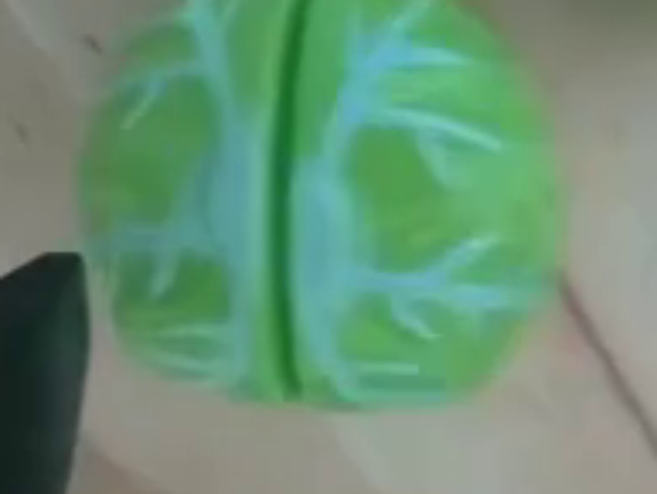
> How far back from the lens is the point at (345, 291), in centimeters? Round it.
Approximately 10 centimeters.
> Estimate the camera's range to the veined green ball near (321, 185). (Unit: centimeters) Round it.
10 centimeters or so.
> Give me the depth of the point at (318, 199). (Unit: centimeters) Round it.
The point at (318, 199) sits about 10 centimeters away.
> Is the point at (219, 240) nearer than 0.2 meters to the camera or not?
yes
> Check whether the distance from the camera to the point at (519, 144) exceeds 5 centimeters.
yes
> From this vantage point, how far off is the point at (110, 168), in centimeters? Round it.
Roughly 11 centimeters from the viewpoint.
